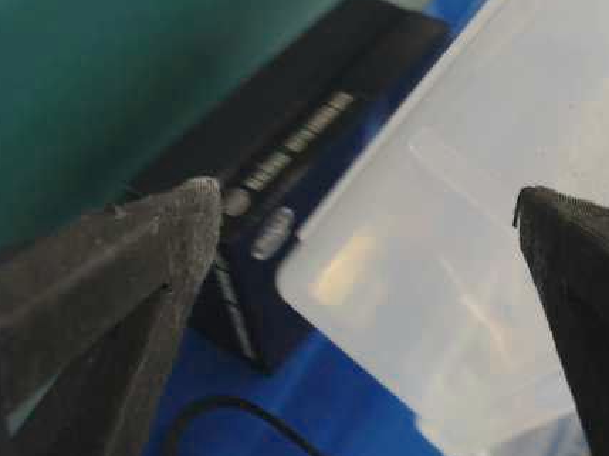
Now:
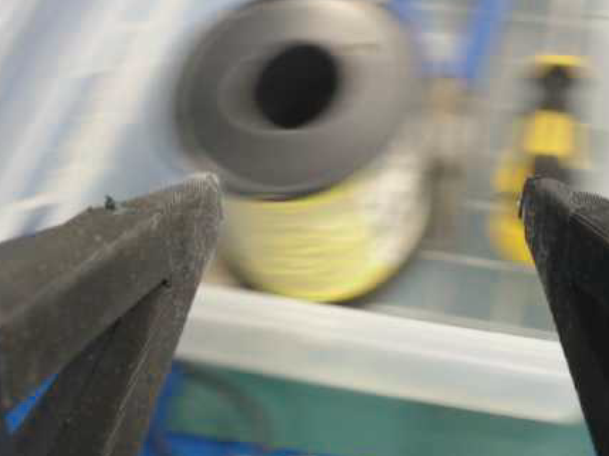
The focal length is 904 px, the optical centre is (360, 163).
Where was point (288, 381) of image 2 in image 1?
out of view
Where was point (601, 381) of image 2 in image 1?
on the gripper
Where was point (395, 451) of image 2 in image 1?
out of view
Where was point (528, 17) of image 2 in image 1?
out of view
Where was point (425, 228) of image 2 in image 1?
out of view
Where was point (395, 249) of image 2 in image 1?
out of view
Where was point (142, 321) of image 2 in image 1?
on the gripper
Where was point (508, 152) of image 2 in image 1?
out of view
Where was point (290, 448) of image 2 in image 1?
out of view
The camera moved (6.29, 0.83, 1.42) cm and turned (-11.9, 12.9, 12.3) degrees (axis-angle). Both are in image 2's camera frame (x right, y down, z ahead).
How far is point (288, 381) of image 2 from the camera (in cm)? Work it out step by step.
Same point in image 1: out of view, so can't triangulate
Depth: about 32.0 cm
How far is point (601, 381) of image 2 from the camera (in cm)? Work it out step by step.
Same point in image 1: it moves with the camera, so can't triangulate
Depth: about 13.1 cm
